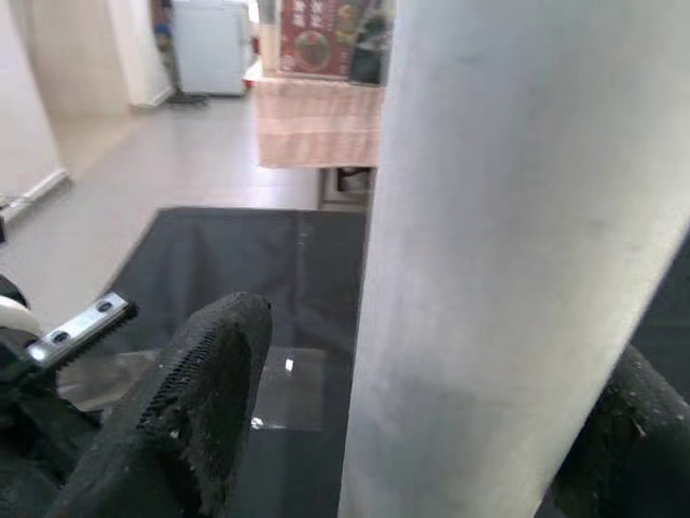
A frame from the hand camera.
Check if the point at [21, 430] is closer to camera than the point at [534, 243].
A) Yes B) No
Answer: B
Check if the point at [156, 367] is closer to camera than the point at [582, 17].
A) Yes B) No
Answer: B
Estimate the distance between the camera and the point at [497, 223].
A) 2.0 inches B) 2.9 inches C) 6.3 inches D) 4.3 inches
Answer: A
